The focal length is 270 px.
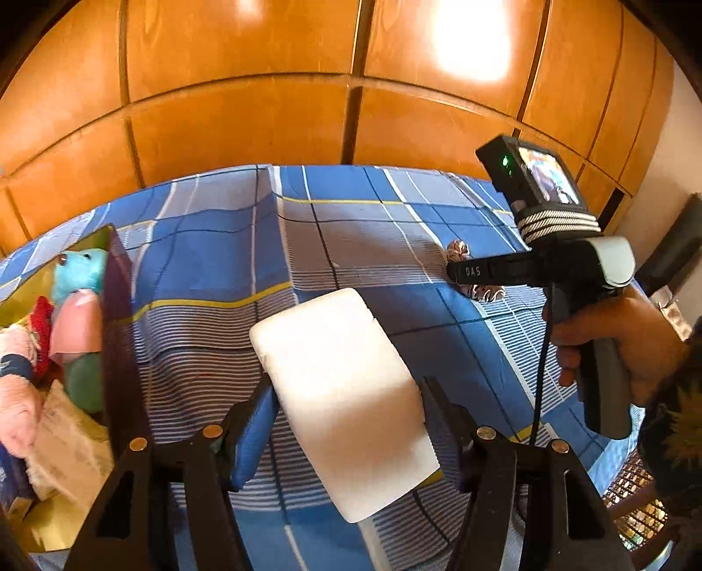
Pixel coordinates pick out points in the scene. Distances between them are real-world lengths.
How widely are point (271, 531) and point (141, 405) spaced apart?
119 millimetres

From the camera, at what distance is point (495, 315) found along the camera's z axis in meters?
0.236

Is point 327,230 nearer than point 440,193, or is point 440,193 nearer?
point 327,230

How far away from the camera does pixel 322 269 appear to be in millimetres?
241

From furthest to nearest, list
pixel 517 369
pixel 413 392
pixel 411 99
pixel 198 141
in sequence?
pixel 411 99, pixel 198 141, pixel 517 369, pixel 413 392

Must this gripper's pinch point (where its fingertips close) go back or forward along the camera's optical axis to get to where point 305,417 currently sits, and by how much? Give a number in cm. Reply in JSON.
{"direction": "back", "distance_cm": 3.1}

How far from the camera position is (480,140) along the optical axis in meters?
0.446

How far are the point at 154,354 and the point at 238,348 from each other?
2.65 inches

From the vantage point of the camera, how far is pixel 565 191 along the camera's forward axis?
0.412ft

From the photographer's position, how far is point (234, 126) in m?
0.332

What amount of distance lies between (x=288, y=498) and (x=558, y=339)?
0.194 m

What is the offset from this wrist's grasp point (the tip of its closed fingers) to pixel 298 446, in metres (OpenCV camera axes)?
(-0.029, 0.047, 0.011)

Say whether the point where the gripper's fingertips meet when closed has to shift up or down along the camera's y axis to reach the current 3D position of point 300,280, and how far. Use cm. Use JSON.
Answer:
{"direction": "up", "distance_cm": 5.7}

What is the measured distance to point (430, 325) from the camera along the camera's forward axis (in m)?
0.217

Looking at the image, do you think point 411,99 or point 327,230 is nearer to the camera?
point 327,230

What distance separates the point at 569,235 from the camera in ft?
0.349

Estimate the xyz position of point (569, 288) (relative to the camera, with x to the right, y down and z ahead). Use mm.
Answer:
(120, -10, 111)

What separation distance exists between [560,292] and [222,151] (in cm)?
47.7

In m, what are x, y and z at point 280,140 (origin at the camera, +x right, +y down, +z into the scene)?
(-0.114, -0.276, 0.377)

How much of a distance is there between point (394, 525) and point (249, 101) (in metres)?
0.513

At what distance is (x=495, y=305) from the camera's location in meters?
0.246

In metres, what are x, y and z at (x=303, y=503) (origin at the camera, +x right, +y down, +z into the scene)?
(-0.025, 0.108, 0.119)

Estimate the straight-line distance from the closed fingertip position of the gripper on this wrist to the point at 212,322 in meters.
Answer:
0.121

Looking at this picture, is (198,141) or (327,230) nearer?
(327,230)

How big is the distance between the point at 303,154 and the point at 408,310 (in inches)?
13.73

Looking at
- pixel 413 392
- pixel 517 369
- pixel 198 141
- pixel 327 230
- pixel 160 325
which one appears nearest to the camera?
pixel 413 392

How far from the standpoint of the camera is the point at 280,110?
1.100 feet
